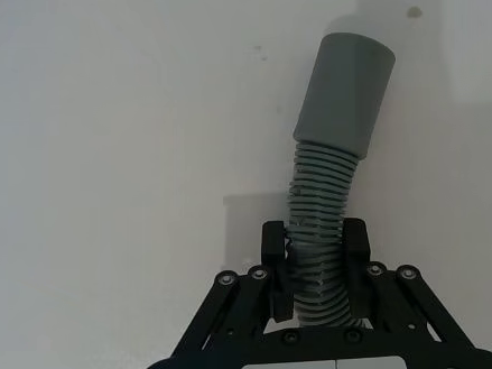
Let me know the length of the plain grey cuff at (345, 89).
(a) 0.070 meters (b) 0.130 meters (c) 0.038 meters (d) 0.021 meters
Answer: (c)
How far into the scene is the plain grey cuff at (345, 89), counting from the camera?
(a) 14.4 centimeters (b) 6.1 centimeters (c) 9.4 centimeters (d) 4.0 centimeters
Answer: (a)
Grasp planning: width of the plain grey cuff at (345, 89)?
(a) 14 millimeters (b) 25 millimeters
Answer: (b)
